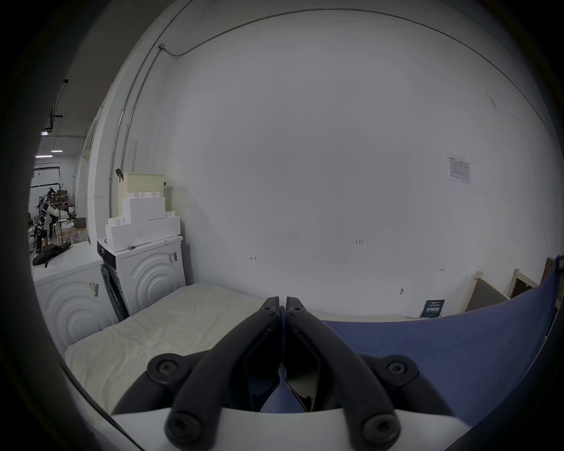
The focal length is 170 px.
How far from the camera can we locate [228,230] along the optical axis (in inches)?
44.06

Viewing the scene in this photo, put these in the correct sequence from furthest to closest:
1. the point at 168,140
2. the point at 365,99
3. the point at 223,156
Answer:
the point at 168,140
the point at 223,156
the point at 365,99

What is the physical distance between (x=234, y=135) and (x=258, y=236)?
2.330 ft

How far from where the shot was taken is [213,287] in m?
1.094

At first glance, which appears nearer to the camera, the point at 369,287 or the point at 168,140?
the point at 369,287

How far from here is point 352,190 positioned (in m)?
0.842

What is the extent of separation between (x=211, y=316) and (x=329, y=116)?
4.342 feet

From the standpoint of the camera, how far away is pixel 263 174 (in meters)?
0.987

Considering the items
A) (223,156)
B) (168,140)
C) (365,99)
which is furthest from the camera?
(168,140)

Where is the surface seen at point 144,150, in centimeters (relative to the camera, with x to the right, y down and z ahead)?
(-154.0, -83.9, 130.9)

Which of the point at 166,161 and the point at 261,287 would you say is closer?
the point at 261,287

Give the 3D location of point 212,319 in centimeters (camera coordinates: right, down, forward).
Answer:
(-38.3, 51.0, 76.3)

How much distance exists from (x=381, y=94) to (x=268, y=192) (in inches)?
37.60

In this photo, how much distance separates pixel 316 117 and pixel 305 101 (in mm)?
142

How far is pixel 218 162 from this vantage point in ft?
3.532

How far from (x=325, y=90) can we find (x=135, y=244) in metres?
1.529

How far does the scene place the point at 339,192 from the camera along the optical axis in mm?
864

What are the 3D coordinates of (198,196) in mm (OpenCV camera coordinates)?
(-653, -230, 1176)

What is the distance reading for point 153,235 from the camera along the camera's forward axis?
92.9 cm

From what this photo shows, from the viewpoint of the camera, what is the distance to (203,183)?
114.4 centimetres

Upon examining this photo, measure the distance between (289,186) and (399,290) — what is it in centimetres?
93.0

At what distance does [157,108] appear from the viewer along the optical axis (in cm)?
128.2

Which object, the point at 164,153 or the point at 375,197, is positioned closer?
the point at 375,197
